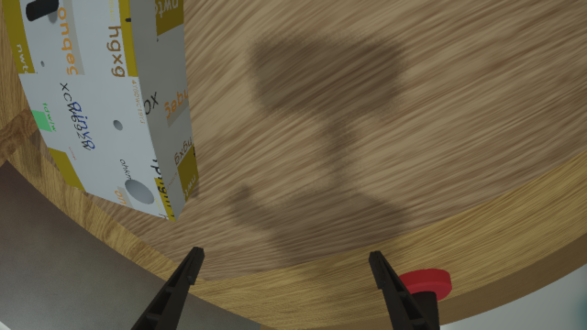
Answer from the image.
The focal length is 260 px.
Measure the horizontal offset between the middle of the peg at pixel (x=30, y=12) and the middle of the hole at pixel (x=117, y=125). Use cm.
8 cm
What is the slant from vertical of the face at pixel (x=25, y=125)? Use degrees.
0°
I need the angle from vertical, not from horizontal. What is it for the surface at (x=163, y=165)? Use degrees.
1°
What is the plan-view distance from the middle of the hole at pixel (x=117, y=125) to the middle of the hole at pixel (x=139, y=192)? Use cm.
6 cm
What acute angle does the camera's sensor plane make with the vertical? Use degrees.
48°
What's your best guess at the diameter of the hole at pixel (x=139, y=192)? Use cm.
3 cm
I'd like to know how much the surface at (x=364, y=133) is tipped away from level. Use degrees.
0°
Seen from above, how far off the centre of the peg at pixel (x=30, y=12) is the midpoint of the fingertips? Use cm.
17 cm
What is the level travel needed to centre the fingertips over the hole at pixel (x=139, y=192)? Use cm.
12 cm
